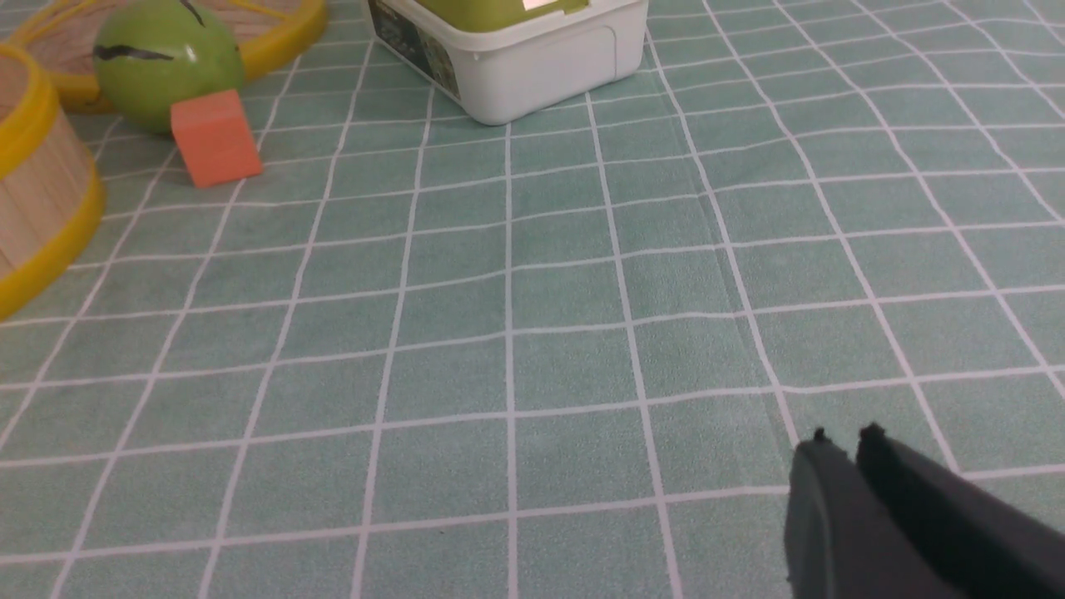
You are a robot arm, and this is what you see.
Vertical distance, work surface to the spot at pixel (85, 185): 1.7 centimetres.
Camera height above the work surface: 20.4 centimetres.
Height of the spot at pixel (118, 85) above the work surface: 3.9 centimetres.
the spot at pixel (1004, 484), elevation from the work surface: 0.0 centimetres.
